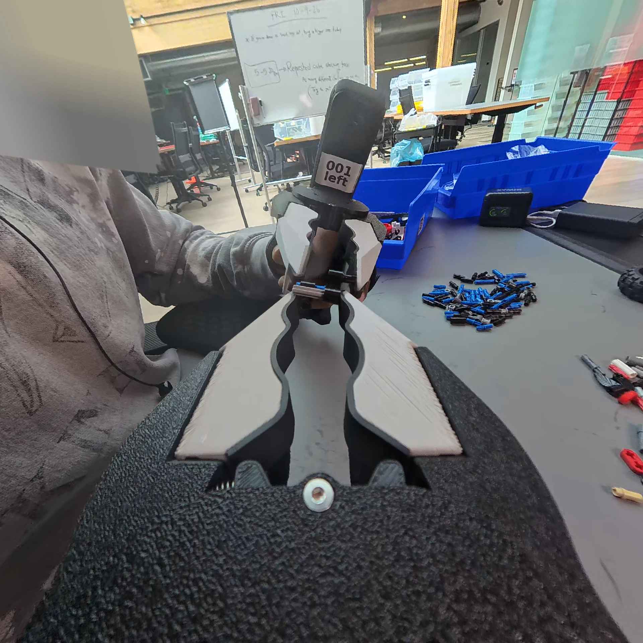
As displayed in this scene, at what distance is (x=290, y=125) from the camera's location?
2527mm

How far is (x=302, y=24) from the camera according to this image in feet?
5.829

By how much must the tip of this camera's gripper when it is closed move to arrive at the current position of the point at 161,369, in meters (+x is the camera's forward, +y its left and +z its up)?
(0.118, 0.160, -0.063)

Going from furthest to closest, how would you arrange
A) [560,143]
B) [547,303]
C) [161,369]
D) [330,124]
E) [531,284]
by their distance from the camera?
[560,143] > [531,284] > [547,303] > [161,369] > [330,124]

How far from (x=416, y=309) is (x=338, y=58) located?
2401 millimetres

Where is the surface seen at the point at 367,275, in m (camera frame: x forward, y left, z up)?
(0.169, -0.029, 0.029)

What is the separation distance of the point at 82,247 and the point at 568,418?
41.6cm

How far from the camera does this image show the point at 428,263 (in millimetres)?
438

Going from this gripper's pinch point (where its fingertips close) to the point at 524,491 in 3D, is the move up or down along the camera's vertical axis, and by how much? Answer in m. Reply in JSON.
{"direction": "down", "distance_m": 0.050}

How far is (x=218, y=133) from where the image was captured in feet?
6.693

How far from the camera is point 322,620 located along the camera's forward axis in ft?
0.125

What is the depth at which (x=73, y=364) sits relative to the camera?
7.61 inches

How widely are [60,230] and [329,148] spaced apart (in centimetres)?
22.8

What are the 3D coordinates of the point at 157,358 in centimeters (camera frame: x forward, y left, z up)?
(31.5, 19.1, -4.3)

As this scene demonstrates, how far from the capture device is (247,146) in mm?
3612

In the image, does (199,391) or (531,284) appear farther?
(531,284)

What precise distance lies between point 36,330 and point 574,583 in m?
0.263

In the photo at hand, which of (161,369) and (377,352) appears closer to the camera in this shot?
(377,352)

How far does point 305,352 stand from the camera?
31.0 cm

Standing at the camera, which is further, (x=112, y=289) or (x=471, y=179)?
(x=471, y=179)

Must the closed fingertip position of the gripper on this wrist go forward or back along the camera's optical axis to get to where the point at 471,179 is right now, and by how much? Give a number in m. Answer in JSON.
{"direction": "forward", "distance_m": 0.364}

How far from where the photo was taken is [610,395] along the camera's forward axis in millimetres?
220

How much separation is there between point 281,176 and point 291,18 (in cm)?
140.9

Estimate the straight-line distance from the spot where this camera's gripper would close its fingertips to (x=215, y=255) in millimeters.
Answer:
250

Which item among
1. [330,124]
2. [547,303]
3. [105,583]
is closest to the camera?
[105,583]

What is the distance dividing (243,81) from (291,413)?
101.00 inches

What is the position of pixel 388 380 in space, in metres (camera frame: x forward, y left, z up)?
(0.082, -0.020, -0.018)
